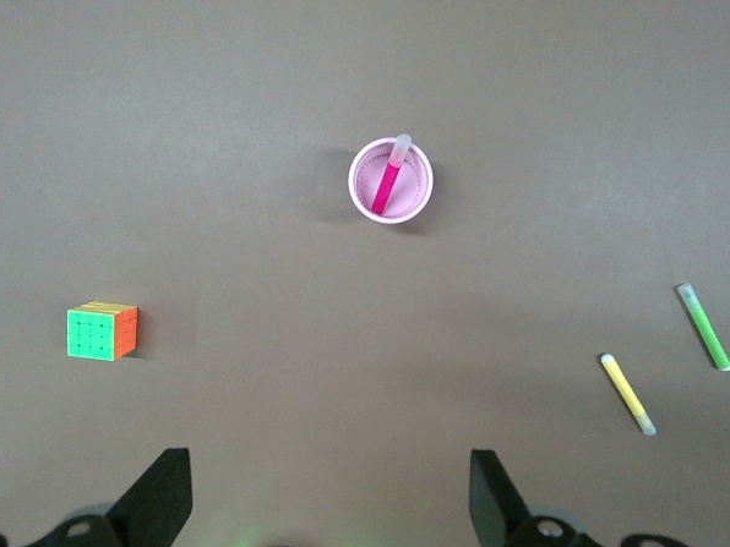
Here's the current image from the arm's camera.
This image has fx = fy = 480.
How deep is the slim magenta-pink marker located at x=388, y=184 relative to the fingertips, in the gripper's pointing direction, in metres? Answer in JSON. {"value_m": 0.391}
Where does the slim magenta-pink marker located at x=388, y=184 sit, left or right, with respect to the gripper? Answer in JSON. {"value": "right"}
